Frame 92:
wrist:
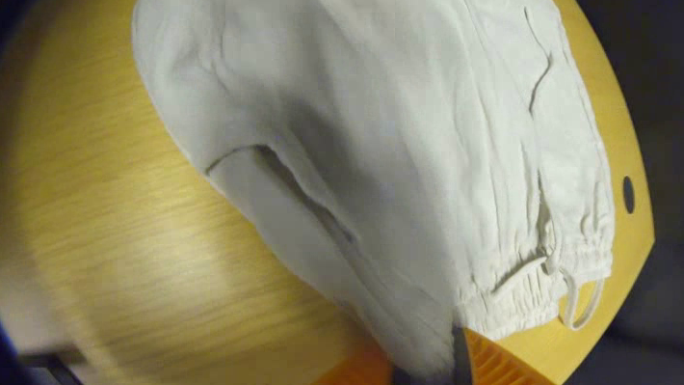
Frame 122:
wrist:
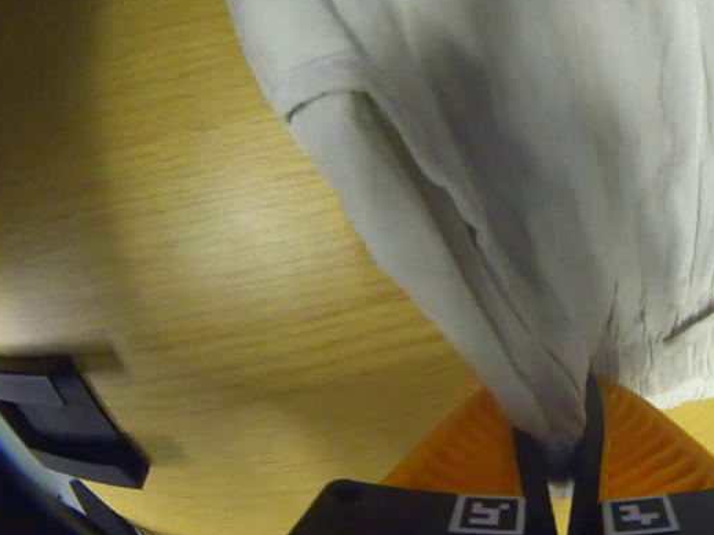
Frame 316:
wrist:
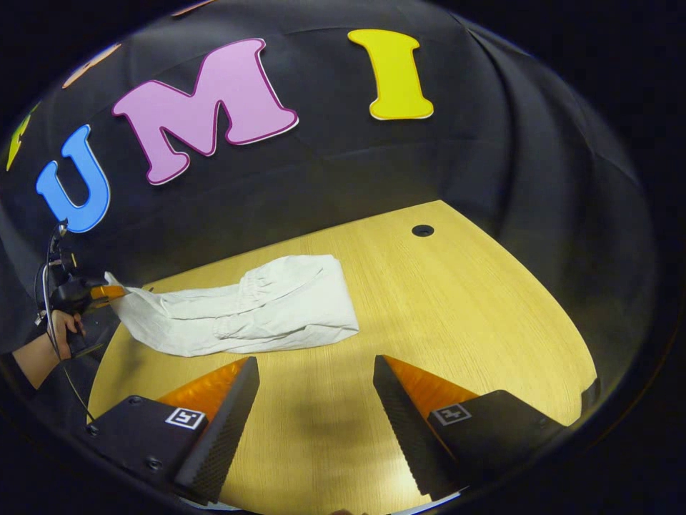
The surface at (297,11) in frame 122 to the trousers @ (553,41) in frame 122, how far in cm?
7.9
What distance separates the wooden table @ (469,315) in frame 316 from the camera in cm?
34.2
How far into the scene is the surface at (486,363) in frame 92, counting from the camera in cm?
9.0
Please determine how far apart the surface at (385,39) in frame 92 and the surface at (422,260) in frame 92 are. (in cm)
12.4
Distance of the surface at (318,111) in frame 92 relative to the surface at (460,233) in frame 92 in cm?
9.3
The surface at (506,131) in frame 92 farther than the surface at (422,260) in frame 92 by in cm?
2.6
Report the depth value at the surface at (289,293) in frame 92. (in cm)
12.1
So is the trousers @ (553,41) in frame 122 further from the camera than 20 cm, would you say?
No
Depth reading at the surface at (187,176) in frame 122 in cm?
13.2
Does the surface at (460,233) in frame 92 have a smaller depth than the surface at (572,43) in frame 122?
No
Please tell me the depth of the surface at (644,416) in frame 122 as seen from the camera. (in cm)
9.6
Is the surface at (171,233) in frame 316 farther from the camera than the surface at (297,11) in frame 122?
Yes
